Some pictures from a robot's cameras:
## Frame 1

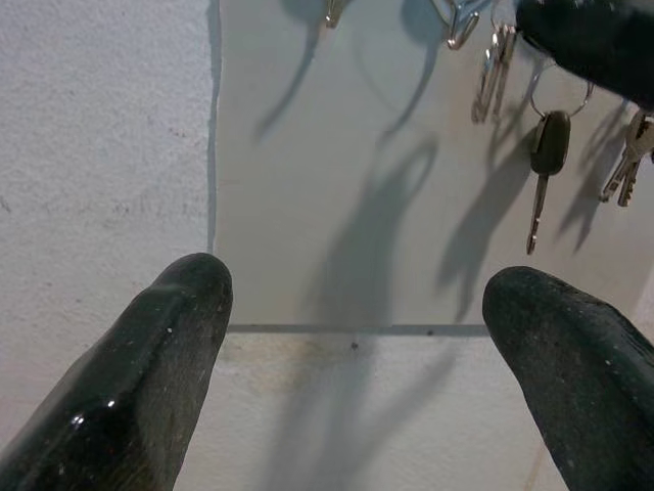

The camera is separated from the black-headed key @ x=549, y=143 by 0.217 metres.
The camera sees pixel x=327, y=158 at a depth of 0.224 metres.
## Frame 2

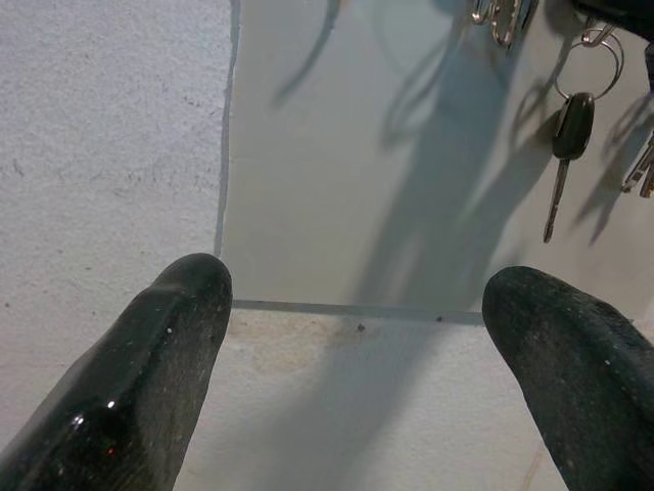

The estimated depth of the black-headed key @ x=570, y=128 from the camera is 0.211 metres.
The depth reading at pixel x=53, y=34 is 0.185 metres.
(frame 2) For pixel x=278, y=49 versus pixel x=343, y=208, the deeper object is pixel x=343, y=208.
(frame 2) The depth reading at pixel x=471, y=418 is 0.334 metres.
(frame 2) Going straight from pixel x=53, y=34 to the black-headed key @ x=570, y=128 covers 0.249 metres.
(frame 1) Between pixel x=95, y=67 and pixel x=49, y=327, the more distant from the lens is pixel x=49, y=327.
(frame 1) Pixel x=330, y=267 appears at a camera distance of 0.250 metres.
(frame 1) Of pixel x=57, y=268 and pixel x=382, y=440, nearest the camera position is pixel x=57, y=268.
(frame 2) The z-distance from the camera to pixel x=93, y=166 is 0.210 metres.
